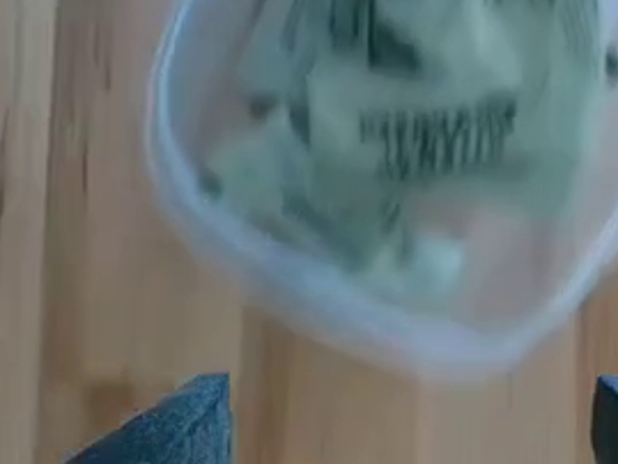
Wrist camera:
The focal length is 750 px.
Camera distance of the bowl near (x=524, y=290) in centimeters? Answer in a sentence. Seen from the camera, the bowl near (x=524, y=290) lies at a depth of 18.9 cm.
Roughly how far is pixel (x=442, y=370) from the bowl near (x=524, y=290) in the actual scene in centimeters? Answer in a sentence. Measured in 3D, the distance from pixel (x=442, y=370) to the bowl near (x=524, y=290) is 3.1 cm.
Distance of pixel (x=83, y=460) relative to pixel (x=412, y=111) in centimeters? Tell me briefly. Straight-line distance, pixel (x=412, y=111) to pixel (x=83, y=460): 10.8 cm.
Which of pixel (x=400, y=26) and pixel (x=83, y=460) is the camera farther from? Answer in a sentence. Of the two, pixel (x=400, y=26) and pixel (x=83, y=460), the farther is pixel (x=400, y=26).
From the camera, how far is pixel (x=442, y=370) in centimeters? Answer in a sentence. The estimated depth of pixel (x=442, y=370) from the camera is 18.2 cm.
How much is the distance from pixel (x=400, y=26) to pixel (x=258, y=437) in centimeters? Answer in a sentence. The estimated distance from pixel (x=258, y=437) to pixel (x=400, y=26) is 9.7 cm.
